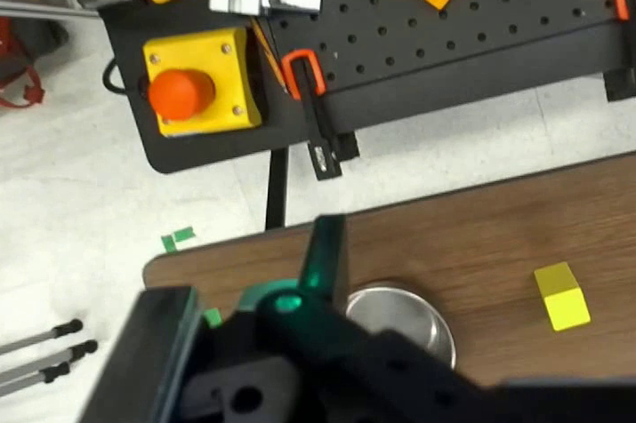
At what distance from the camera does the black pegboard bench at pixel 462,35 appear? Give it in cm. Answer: 51.9 cm.
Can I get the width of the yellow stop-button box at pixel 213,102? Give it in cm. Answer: Approximately 7.3 cm.
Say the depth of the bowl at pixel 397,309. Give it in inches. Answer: 23.1 in, roughly.
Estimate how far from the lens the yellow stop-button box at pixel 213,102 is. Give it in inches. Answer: Close to 19.7 in.
